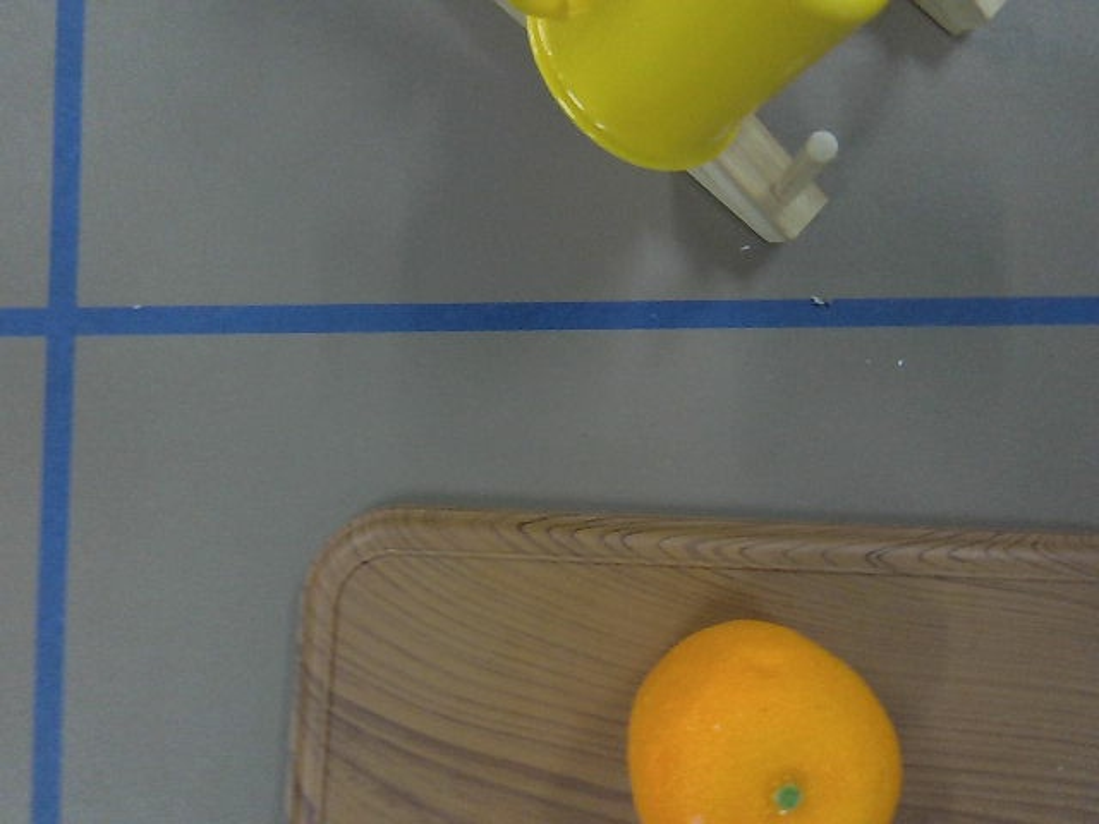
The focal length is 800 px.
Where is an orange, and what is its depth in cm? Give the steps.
Location: (752, 728)
Opposite edges: (631, 721), (890, 721)
Apparent span = 890 - 631 = 259 px
Actual span ≈ 7.2 cm
Depth = focal length · actual span / apparent span = 800 · 7.2 / 259 = 22.2 cm
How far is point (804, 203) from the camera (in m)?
0.264
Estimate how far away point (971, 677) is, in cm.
26.3
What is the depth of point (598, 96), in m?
0.213
